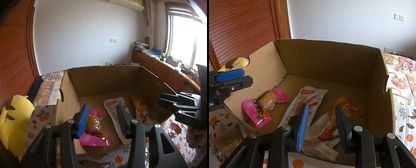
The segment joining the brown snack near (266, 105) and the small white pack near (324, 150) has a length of 16.2 centimeters.
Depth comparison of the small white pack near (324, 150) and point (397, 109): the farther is point (397, 109).
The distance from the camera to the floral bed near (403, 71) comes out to 72.8 centimeters.
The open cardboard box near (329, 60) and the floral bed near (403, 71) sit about 88.2 centimeters from each other.
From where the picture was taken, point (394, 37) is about 130.6 centimeters away.
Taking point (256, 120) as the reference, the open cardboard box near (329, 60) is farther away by 6.1 centimeters.
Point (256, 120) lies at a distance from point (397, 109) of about 33.9 centimeters.
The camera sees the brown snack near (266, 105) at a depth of 24.5 centimeters.
